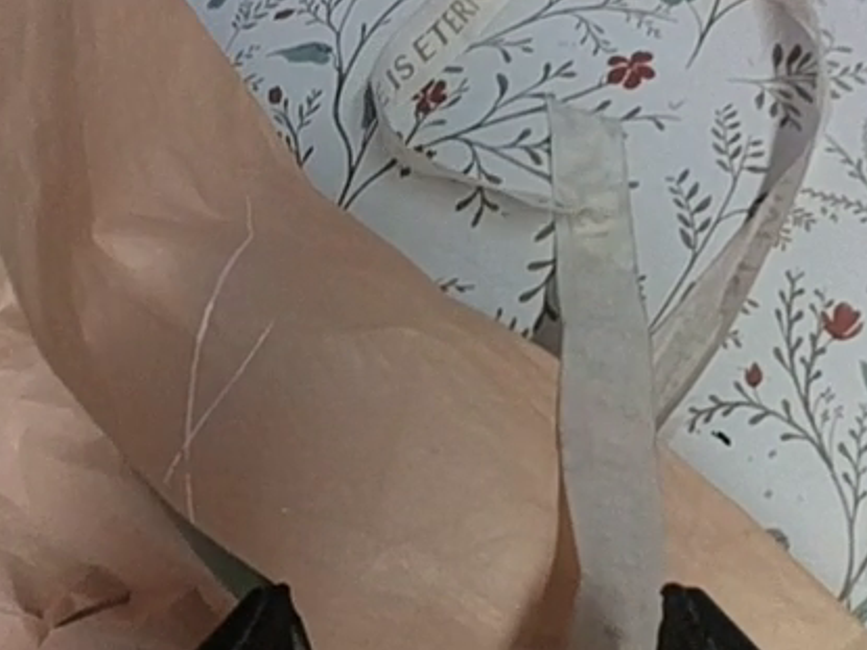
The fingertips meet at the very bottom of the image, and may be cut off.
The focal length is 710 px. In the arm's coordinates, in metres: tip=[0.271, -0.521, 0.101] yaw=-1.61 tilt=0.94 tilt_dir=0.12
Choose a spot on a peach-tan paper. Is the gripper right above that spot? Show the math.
Peach-tan paper: at (78, 373)
Where the gripper would land: (530, 618)
Offset right in the picture: about -0.115 m
Offset up in the picture: about 0.055 m
Picture right, in the arm's axes = (cos(yaw), sin(yaw)) = (cos(-1.61), sin(-1.61)) = (-0.039, -0.999)
Picture up, in the arm's axes = (-sin(yaw), cos(yaw)) = (0.999, -0.039)
Move = offset right * picture right + offset up * picture up = -0.115 * (-0.039, -0.999) + 0.055 * (0.999, -0.039) = (0.059, 0.113) m
Target = tip + move = (0.271, -0.521) + (0.059, 0.113) = (0.330, -0.408) m
Distance to move = sqrt(0.059^2 + 0.113^2) = 0.127 m
Lined up (within 0.02 m)? 0.127 >= 0.02, so no
